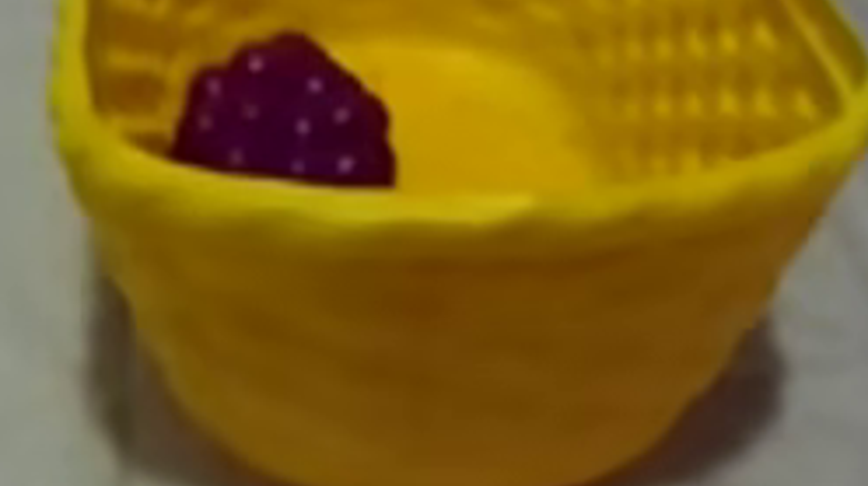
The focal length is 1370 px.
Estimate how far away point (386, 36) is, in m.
0.445
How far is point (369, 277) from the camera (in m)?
0.249
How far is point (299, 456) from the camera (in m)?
0.304
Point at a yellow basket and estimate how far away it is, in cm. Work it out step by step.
Location: (477, 323)
Edge pixels: (50, 97), (855, 164)
Span in the image = sqrt((855 - 50)^2 + (164 - 97)^2) = 808 px
Actual span ≈ 15.7 cm
Depth = focal length * actual span / span in the image = 1370 * 15.7 / 808 = 26.6 cm
